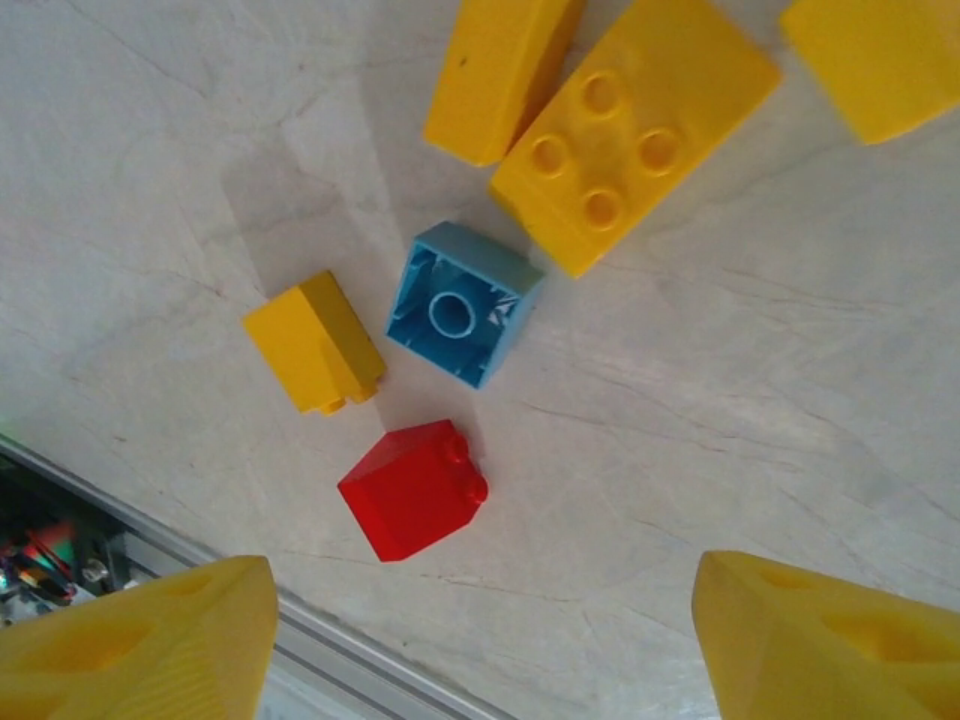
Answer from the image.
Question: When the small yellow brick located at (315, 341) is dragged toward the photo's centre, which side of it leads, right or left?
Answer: right

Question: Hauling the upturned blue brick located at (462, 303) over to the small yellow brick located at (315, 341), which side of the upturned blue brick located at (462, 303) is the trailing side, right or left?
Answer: right

